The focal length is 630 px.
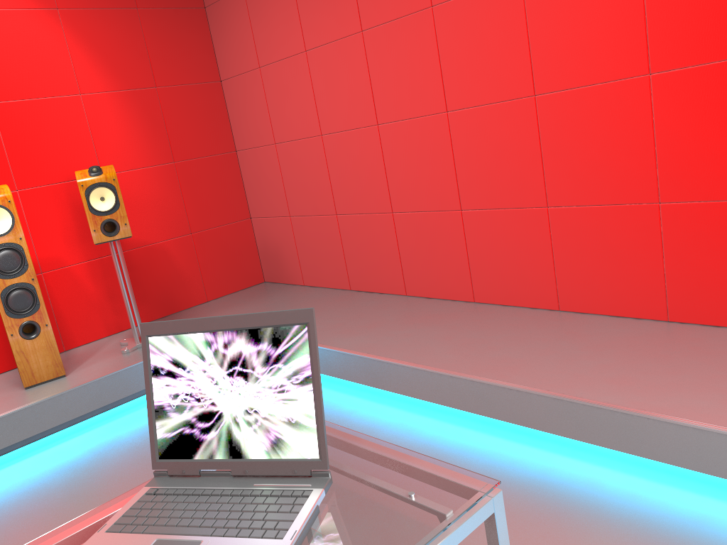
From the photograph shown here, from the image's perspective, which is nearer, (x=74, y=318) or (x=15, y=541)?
(x=15, y=541)

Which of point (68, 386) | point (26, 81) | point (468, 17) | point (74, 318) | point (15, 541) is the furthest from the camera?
point (74, 318)

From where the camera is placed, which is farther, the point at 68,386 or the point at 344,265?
the point at 344,265

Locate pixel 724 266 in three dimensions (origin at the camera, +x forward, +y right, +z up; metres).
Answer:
(2.40, 1.37, 0.02)

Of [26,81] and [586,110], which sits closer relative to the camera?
[586,110]

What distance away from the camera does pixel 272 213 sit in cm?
450

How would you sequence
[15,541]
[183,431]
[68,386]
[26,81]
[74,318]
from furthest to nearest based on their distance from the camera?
[74,318] > [26,81] > [68,386] > [15,541] > [183,431]

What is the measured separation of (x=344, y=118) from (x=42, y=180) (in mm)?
1829

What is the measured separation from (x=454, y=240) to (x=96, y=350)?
2219 millimetres

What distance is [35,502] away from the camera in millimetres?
2589

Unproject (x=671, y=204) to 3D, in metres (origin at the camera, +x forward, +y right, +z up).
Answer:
(2.47, 1.21, 0.27)

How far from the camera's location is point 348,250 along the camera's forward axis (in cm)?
400

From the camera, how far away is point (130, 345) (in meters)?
3.66

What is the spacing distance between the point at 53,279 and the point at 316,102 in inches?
75.6

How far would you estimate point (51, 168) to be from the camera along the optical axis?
3.77 metres

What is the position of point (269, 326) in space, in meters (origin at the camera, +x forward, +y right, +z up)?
(1.04, -0.16, -0.09)

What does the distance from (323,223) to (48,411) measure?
1.92m

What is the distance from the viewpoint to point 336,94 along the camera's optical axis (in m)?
3.68

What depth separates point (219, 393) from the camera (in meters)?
1.08

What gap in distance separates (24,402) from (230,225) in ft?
6.38

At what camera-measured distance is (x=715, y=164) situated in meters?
2.32

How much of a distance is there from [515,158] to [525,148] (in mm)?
72

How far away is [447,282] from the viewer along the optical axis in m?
3.45
